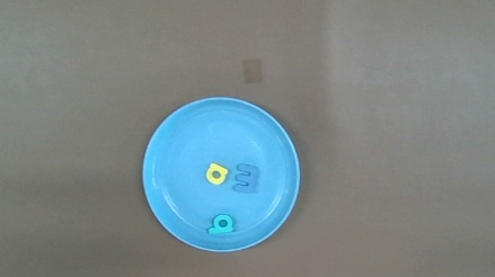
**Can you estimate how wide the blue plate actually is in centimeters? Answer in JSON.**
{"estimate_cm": 20.0}

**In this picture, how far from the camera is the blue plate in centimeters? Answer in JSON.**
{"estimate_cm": 57.1}

